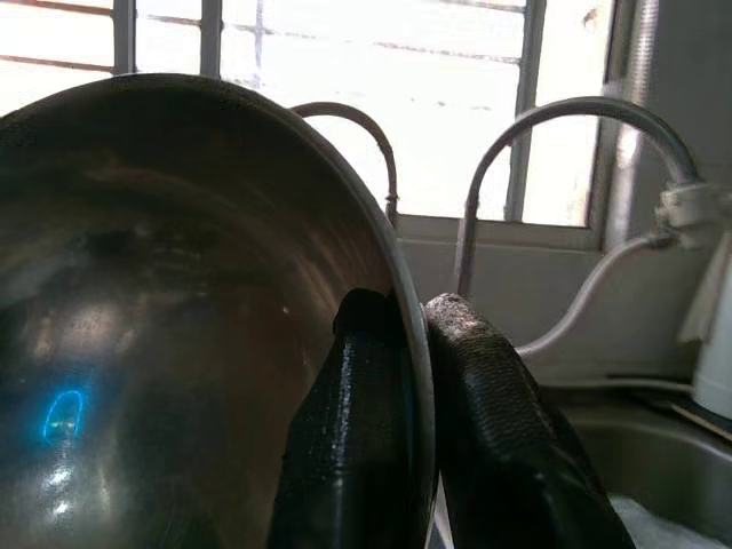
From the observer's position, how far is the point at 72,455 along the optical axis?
5.05 inches

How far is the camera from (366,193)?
0.079 m

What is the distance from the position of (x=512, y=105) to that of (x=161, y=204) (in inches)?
25.25

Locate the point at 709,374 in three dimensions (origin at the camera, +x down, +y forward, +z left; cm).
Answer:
(12.0, 53.3, -39.3)

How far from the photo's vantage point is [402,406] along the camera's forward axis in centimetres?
6.5

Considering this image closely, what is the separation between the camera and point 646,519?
0.365 meters

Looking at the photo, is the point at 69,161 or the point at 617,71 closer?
the point at 69,161

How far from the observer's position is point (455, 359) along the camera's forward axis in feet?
0.235

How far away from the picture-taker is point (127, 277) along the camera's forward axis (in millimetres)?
135

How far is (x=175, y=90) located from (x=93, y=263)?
2.63 inches

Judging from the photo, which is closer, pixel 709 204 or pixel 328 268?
pixel 328 268

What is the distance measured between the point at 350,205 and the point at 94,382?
0.325 ft

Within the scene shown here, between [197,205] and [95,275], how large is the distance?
39mm

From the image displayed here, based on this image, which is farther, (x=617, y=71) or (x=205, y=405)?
(x=617, y=71)

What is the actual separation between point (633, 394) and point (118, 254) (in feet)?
2.034

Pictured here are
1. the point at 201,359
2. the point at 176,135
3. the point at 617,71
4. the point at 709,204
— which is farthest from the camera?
the point at 617,71

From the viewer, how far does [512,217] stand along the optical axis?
65.6cm

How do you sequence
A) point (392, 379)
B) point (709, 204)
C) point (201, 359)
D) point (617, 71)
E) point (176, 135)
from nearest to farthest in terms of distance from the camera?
point (392, 379), point (176, 135), point (201, 359), point (709, 204), point (617, 71)

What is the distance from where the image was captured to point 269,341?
12.5cm

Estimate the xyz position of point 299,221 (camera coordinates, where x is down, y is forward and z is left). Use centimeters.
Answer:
(-1.2, 11.2, 1.6)

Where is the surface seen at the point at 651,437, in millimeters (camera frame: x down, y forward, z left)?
(185, 513, -314)

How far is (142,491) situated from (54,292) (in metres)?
0.061

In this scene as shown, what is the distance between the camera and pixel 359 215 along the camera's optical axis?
0.084 meters
